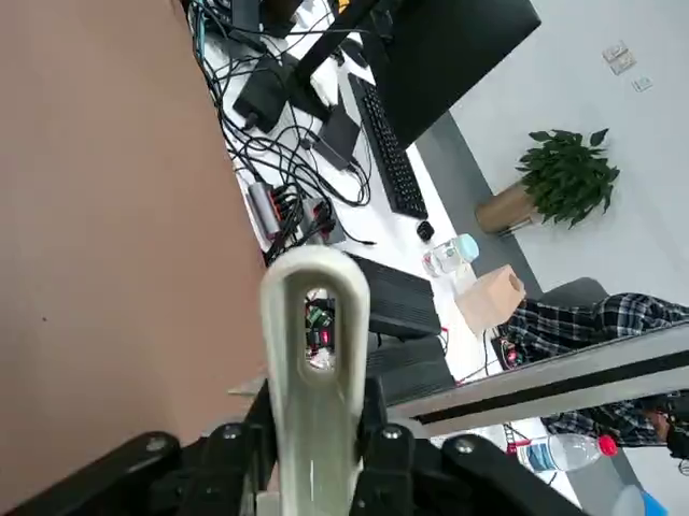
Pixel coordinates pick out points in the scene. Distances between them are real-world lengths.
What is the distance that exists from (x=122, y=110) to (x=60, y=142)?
112mm

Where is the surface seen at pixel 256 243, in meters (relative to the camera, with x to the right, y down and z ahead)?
(-0.141, -0.032, 0.660)

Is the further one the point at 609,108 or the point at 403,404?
the point at 609,108

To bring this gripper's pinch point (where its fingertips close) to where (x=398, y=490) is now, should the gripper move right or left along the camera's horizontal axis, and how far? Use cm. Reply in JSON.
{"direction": "right", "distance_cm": 1.8}

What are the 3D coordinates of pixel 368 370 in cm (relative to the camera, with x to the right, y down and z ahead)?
(3.4, 16.3, 63.8)

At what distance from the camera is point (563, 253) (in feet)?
10.454

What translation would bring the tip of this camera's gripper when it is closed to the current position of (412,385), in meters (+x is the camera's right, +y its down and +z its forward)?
(0.119, 0.151, 0.536)

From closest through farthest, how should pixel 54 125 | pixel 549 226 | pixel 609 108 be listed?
pixel 54 125 → pixel 609 108 → pixel 549 226

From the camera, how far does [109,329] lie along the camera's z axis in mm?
459

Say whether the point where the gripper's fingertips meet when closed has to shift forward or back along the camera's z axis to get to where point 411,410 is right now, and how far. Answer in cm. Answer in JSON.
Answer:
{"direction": "forward", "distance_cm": 28.2}

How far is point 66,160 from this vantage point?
507 millimetres

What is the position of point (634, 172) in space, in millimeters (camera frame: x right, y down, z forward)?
(1967, -626, 2824)

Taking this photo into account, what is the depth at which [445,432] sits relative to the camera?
408mm

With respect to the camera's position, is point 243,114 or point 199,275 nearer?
point 199,275

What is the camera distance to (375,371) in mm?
648

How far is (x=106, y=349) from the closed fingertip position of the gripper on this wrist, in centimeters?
38.8

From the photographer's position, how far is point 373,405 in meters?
0.128

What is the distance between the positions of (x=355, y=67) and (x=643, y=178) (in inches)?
100.44

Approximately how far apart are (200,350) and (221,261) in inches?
5.36

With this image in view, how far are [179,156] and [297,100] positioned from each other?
36.3 cm

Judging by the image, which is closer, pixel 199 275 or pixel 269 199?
pixel 199 275

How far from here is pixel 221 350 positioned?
540mm

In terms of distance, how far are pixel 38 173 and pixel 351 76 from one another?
850mm

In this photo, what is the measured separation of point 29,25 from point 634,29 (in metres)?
3.408

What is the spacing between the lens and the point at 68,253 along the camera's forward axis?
464 mm

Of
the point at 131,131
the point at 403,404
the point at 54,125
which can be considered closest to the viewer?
the point at 403,404

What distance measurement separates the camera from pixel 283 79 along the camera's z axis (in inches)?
34.91
